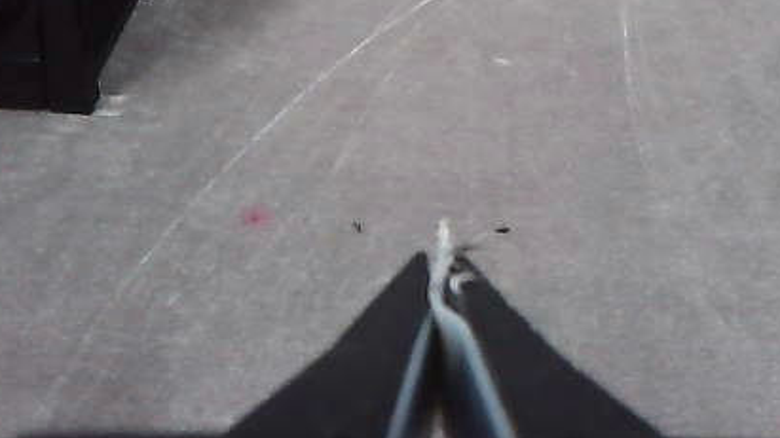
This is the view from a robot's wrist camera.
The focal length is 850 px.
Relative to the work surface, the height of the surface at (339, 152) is 0.0 centimeters.
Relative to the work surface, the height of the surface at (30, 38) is 3.0 centimeters.
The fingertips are 11.4 centimeters off the work surface.
